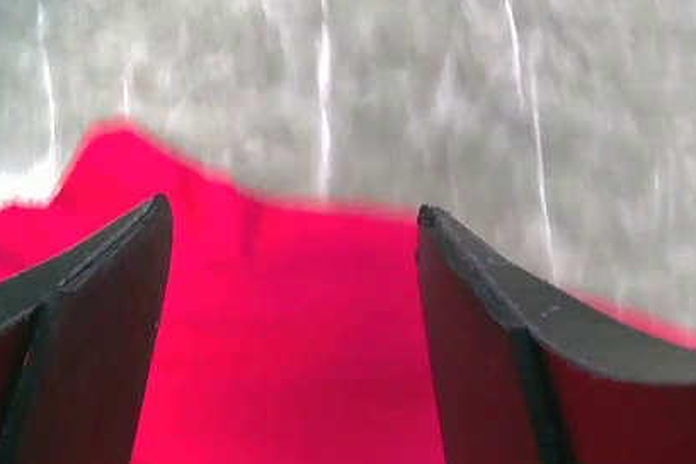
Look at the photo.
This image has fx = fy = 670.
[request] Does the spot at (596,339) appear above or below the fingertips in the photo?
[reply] below
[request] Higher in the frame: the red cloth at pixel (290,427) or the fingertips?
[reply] the fingertips
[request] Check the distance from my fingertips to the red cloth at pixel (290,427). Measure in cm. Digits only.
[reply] 17.4
